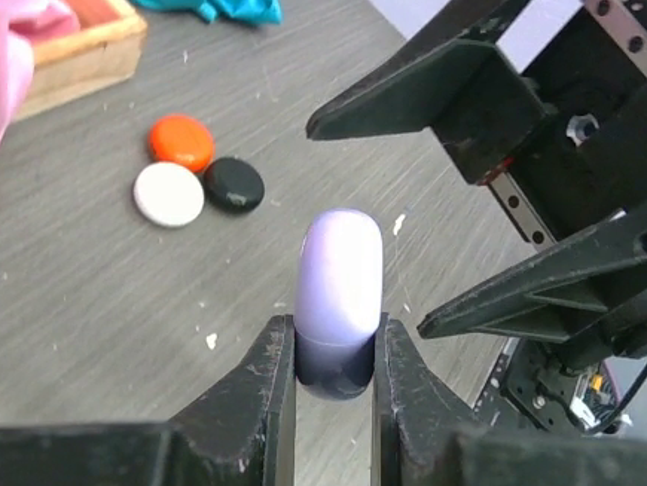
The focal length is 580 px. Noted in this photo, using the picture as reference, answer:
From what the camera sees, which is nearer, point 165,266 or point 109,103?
point 165,266

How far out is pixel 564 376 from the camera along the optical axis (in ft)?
1.79

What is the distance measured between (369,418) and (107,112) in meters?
0.30

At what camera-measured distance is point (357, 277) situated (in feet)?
0.43

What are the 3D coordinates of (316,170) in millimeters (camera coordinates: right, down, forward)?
(-6, -66, 539)

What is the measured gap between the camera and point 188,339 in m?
0.39

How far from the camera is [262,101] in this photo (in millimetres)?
551

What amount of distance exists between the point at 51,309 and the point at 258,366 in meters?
0.29

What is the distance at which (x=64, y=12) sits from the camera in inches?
16.50

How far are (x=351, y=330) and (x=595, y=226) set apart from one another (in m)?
0.11

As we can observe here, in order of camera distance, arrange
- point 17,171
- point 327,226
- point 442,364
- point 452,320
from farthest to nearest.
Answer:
point 442,364, point 17,171, point 452,320, point 327,226

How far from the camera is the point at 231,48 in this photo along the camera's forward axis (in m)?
0.57

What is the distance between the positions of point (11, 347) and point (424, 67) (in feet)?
0.89

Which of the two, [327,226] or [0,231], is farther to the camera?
[0,231]

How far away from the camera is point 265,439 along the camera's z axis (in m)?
0.09

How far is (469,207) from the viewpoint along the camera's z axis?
63.4 centimetres

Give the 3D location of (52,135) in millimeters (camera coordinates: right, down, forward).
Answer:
(-191, -75, 416)

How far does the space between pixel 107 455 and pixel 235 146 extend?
0.48m

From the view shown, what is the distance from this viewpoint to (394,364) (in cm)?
10.8

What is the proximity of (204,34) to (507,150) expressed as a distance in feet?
1.29

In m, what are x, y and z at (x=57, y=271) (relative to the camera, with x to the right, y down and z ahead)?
(-0.166, 0.018, 0.365)

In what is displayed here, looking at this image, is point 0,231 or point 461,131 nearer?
point 461,131

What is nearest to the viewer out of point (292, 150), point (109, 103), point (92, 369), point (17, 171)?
point (92, 369)
